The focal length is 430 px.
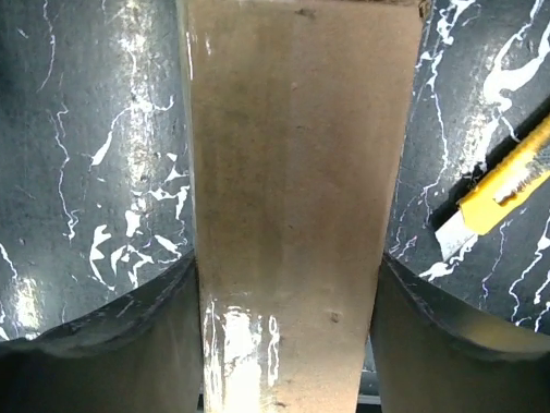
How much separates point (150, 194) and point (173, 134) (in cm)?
3.3

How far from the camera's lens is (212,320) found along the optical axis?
0.123m

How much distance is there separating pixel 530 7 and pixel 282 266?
152 mm

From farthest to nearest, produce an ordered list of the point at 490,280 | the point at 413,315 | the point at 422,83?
the point at 490,280 → the point at 422,83 → the point at 413,315

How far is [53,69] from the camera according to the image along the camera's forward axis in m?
0.183

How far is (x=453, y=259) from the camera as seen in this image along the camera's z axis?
0.224m

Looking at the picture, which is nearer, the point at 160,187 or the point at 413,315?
the point at 413,315

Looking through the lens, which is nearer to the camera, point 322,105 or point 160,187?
point 322,105

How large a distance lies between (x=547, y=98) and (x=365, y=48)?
5.59 inches

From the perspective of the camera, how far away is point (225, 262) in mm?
114

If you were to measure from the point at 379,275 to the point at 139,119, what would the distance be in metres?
0.130

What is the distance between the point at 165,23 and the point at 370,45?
0.115 metres

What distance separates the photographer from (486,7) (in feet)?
0.553

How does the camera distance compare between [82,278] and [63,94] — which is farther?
[82,278]

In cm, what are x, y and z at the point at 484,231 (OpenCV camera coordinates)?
(10.3, 1.2, 20.5)

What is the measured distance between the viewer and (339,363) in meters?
0.131

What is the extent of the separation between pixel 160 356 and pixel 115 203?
0.451 feet

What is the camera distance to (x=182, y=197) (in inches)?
8.24

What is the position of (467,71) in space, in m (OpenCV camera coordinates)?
(0.084, -0.059, 0.180)

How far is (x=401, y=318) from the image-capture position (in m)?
0.096

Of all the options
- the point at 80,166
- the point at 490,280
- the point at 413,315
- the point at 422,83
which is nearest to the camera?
the point at 413,315

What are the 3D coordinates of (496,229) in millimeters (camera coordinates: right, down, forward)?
(115, 12, 215)

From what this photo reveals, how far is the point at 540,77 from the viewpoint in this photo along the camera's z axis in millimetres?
181
